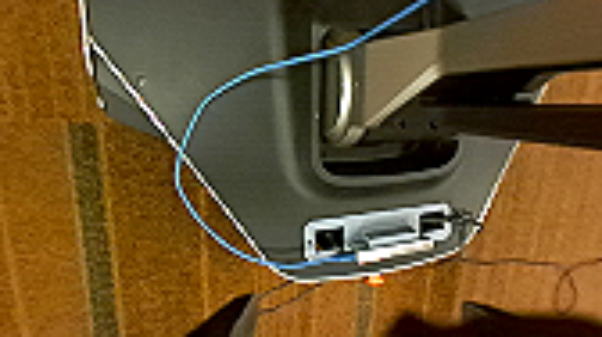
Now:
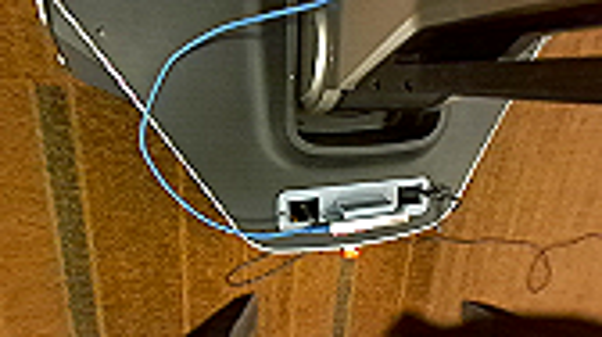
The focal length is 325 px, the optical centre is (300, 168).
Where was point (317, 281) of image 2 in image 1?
[336, 307]
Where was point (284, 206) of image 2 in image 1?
[311, 235]
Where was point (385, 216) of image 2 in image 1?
[405, 245]
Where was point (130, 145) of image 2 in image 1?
[155, 177]
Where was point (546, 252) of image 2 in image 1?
[570, 273]
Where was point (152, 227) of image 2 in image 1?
[174, 256]
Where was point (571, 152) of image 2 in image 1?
[589, 168]
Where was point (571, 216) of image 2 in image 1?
[594, 234]
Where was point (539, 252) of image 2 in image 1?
[563, 273]
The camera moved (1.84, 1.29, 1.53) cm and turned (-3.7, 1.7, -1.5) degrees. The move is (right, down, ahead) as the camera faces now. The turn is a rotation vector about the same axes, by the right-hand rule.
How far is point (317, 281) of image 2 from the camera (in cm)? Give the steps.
Match in image 1: (336, 307)
Lens distortion: small
Without the rotation = (336, 307) rotated by (3.7, -1.7, 1.5) degrees = (322, 283)
Disparity in x = 322 - 317 = 5 px, too small to triangulate
Depth by eye ≈ 89.6 cm
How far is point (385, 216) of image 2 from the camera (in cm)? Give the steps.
Match in image 1: (405, 245)
Lens distortion: small
Without the rotation = (405, 245) rotated by (3.7, -1.7, 1.5) degrees = (391, 225)
Disparity in y = 225 - 216 = 9 px, too small to triangulate
Depth by eye ≈ 40.9 cm
